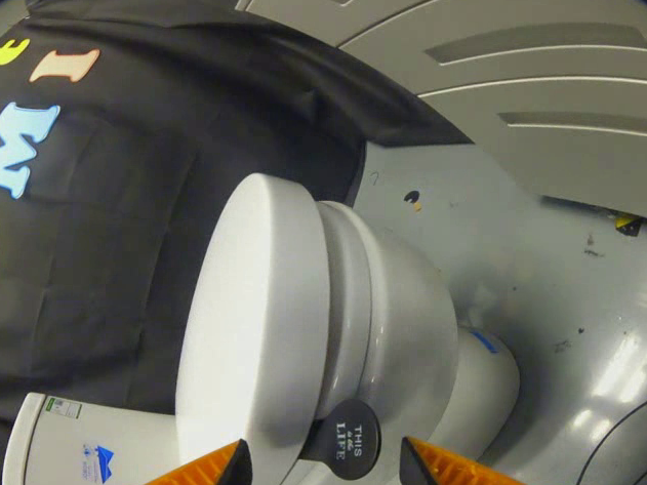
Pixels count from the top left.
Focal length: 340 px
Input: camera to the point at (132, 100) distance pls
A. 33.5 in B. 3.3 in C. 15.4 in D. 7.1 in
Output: A
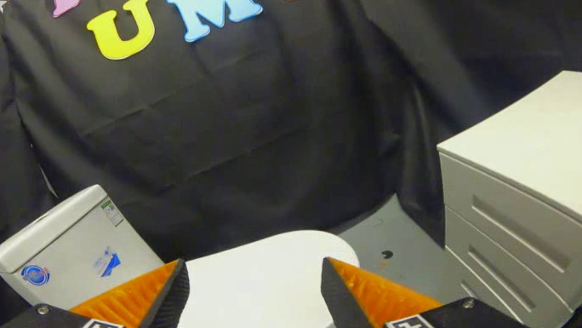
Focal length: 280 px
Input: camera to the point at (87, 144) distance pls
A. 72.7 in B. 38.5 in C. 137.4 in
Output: B
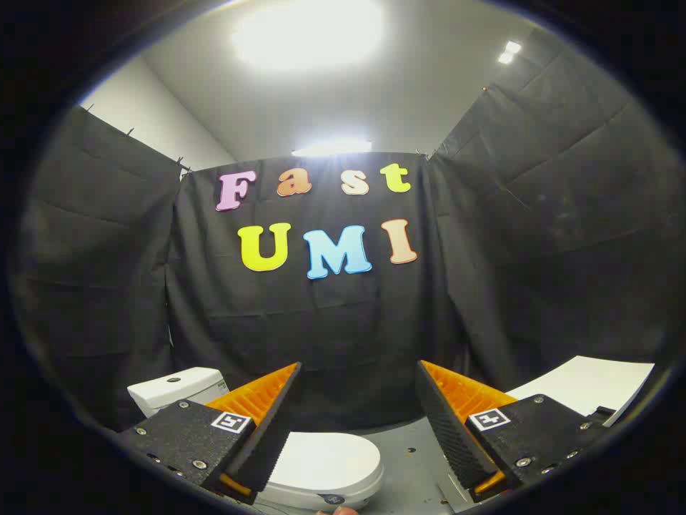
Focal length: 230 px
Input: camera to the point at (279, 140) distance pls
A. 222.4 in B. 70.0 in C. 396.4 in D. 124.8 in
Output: D
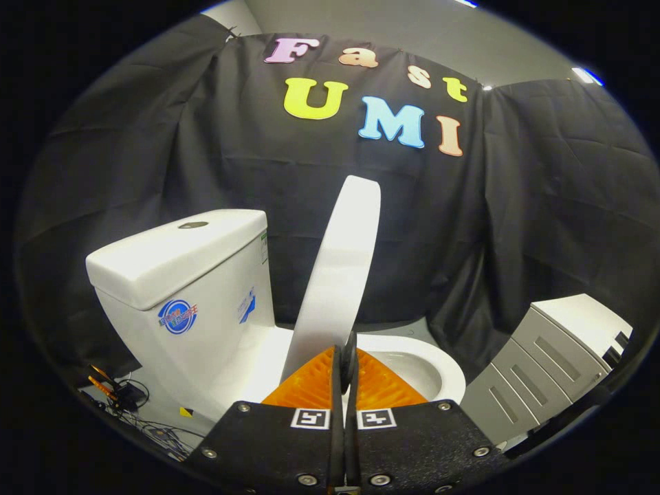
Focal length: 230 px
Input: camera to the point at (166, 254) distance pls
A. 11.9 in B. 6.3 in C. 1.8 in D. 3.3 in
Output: B
